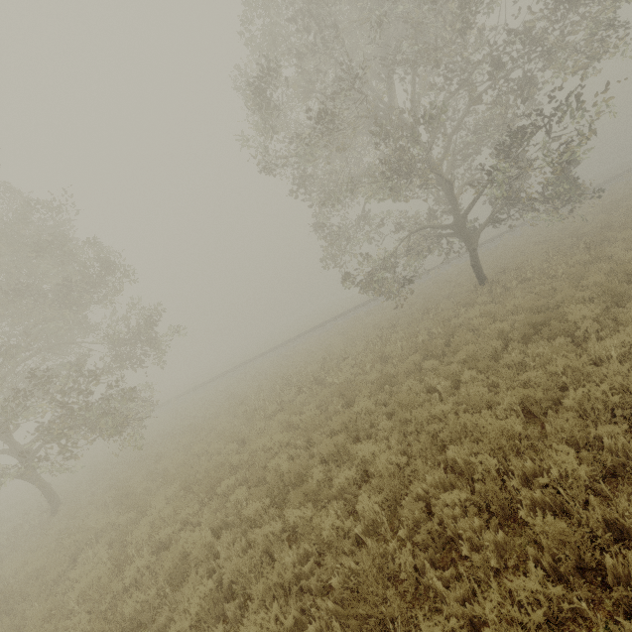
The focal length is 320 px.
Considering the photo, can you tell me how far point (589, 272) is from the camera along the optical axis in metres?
10.1

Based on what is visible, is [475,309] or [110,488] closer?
[475,309]

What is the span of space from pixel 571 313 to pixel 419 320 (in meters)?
6.80

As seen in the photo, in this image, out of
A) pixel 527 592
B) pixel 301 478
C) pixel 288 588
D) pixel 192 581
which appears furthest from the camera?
pixel 301 478

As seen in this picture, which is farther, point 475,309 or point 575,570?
point 475,309

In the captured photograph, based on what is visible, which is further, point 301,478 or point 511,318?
point 511,318

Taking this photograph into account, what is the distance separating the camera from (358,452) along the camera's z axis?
6.33 meters

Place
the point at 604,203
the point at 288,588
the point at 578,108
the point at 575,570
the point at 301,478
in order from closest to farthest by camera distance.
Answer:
the point at 575,570 → the point at 288,588 → the point at 301,478 → the point at 578,108 → the point at 604,203

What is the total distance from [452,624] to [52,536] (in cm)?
1412

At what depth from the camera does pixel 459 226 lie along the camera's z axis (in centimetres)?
1513

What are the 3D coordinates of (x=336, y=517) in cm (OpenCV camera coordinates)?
(34, 327, 514)

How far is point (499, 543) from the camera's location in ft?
12.3

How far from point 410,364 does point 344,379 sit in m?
2.76

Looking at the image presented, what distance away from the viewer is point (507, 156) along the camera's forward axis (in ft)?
35.0

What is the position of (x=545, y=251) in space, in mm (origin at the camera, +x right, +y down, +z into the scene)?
(10638, -2975, 14713)

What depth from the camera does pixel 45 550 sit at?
963 cm

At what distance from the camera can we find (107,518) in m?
9.58

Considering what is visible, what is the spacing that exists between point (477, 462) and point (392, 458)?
1.41 metres

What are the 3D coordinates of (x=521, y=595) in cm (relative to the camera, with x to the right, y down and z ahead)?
(191, 261, 295)

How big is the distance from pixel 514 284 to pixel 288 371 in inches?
459

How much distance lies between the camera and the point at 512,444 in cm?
485

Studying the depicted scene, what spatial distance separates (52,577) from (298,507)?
757 cm

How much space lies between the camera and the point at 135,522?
9127 mm
